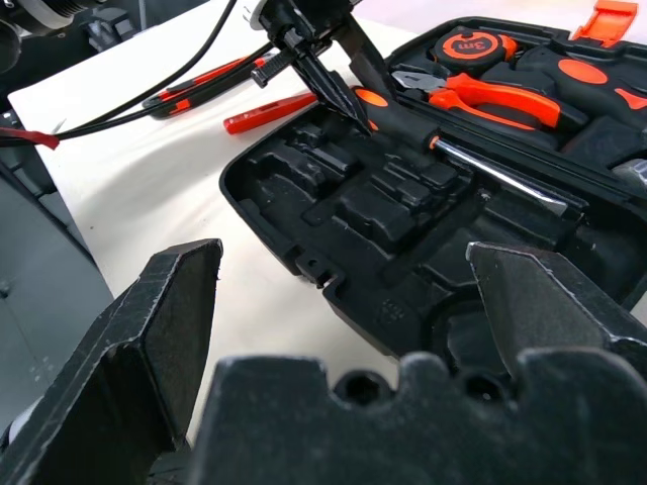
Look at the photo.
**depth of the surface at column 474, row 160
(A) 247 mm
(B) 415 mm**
A

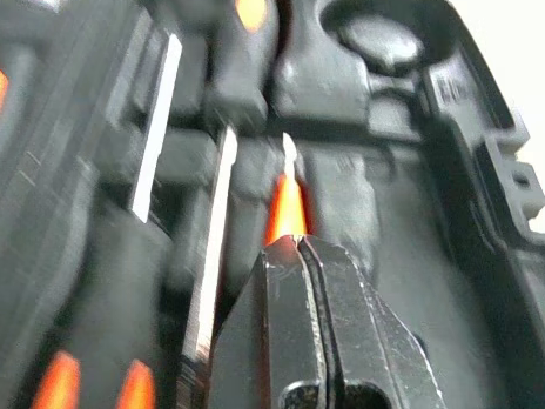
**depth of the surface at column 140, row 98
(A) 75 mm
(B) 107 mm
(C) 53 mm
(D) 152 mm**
D

